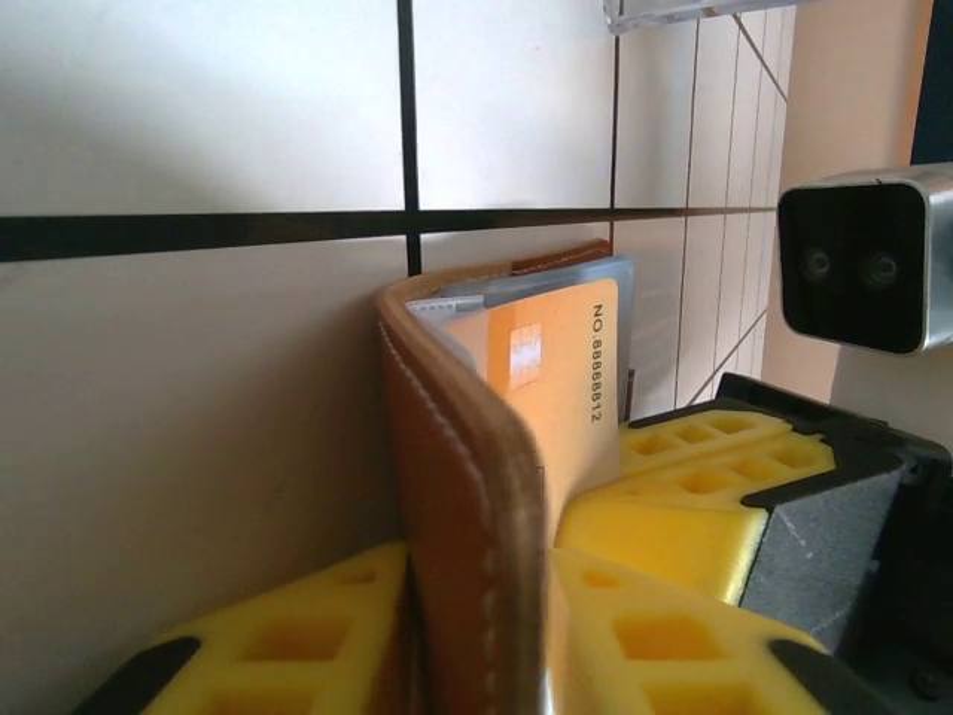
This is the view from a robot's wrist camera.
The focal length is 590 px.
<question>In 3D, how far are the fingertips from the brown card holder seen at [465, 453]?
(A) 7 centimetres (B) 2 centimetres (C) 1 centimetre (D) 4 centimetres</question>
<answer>D</answer>
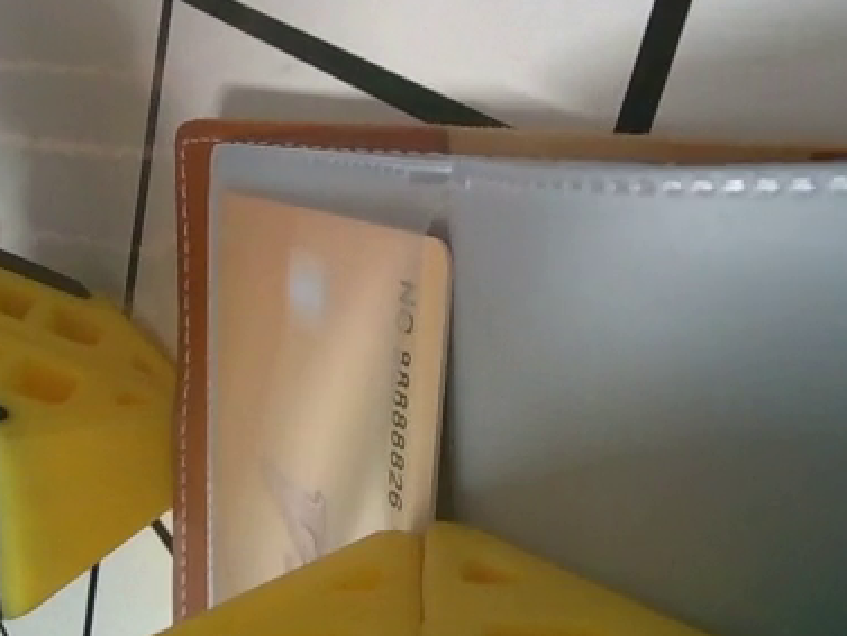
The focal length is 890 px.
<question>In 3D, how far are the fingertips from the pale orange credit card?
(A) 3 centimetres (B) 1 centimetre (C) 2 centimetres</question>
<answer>A</answer>
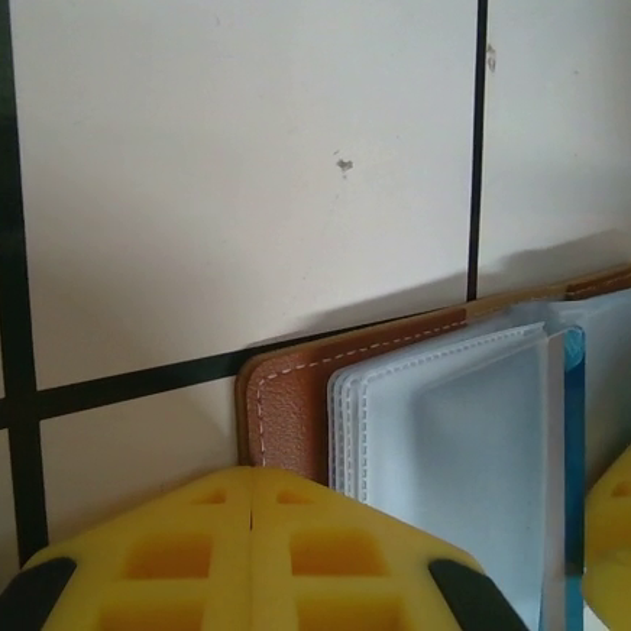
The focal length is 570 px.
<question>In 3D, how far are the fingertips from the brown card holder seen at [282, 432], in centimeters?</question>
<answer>1 centimetre</answer>
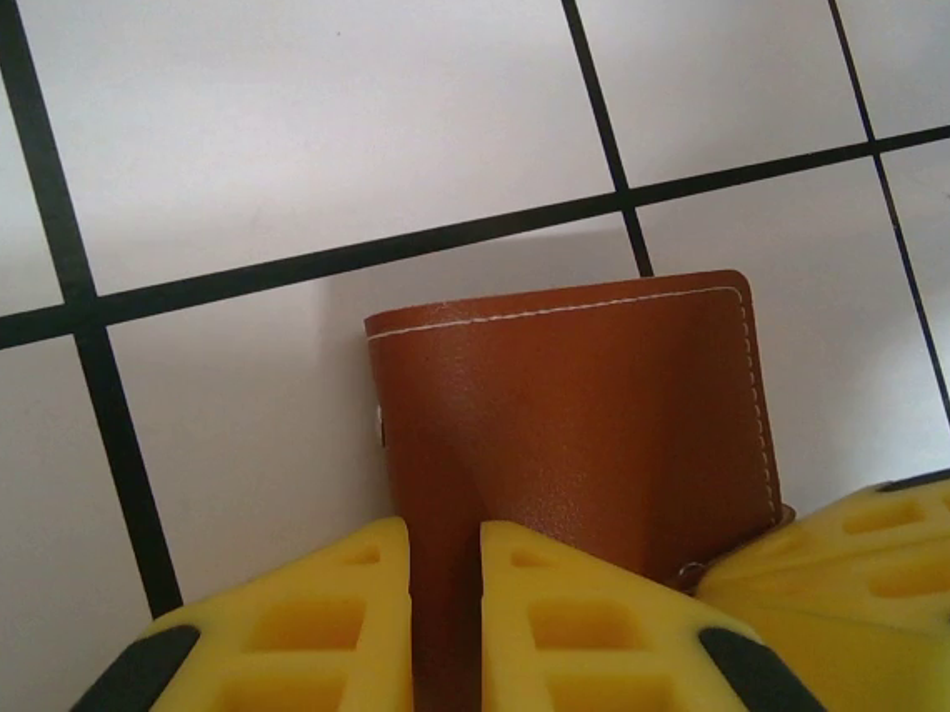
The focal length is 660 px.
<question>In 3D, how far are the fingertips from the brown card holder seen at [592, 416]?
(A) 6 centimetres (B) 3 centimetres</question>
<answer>B</answer>
